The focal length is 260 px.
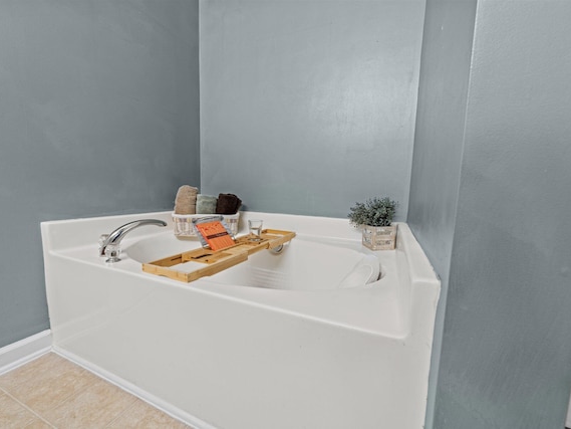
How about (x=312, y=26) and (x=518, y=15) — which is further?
(x=312, y=26)

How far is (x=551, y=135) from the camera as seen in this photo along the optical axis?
0.35 m

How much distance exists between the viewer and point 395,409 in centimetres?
46

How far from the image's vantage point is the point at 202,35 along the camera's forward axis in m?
1.52

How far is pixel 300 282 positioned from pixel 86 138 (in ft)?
3.56

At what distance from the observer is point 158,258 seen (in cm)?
121

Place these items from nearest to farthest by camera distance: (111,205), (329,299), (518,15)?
(518,15)
(329,299)
(111,205)

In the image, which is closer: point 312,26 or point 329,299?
point 329,299

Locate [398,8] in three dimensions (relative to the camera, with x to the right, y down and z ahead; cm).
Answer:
(47, -86, 110)

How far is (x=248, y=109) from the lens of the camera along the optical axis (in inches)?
56.2

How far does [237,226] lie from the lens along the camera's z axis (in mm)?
1353

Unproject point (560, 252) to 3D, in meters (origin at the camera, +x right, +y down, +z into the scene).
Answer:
(0.38, 0.05, 0.36)

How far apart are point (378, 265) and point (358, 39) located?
995 millimetres

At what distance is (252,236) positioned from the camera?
1205 mm

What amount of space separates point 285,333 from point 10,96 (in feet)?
3.77

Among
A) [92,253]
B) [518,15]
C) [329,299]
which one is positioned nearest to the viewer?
[518,15]

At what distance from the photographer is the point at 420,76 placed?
3.42ft

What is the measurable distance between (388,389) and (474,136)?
43 cm

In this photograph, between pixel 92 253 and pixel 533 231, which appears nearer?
pixel 533 231

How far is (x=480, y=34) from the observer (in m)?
0.36

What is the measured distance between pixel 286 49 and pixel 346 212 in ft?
2.84

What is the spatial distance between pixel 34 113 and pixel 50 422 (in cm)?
97

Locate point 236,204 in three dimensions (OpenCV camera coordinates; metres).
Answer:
(-0.25, -0.05, 1.30)
